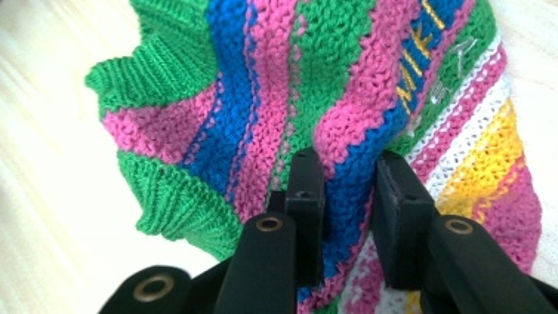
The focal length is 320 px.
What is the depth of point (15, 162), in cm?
17.2
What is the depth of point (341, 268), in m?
0.089
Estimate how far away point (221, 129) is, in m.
0.101
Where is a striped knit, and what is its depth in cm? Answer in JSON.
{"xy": [345, 62], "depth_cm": 8.2}
